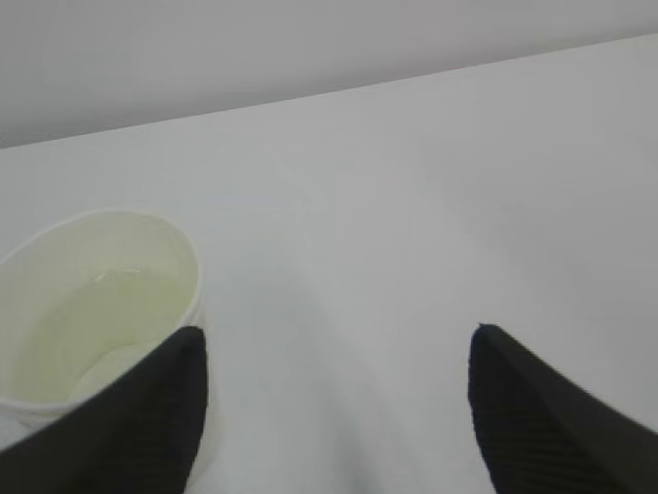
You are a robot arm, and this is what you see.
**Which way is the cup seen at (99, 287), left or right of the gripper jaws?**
left

